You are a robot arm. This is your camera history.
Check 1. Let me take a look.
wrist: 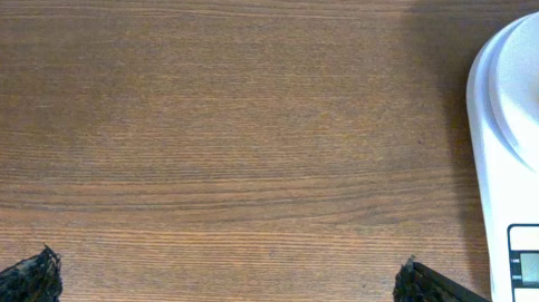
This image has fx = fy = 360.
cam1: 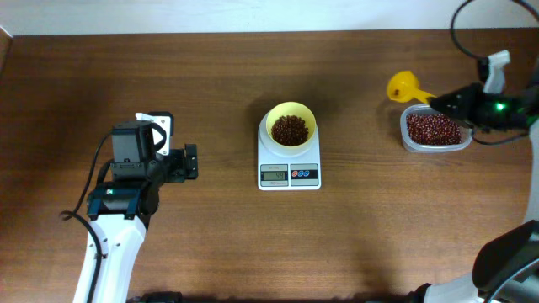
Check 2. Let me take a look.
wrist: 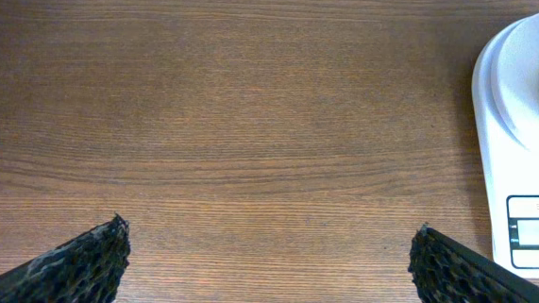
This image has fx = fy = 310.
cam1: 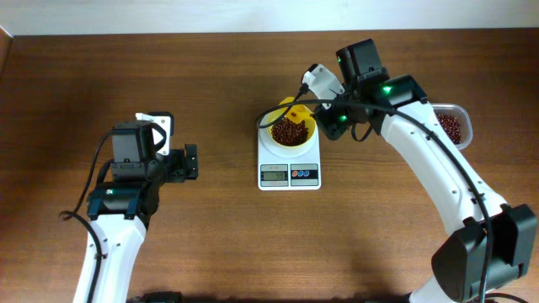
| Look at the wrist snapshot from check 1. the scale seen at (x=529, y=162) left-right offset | Right: 19.9 cm |
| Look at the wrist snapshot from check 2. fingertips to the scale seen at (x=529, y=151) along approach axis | 14.2 cm |
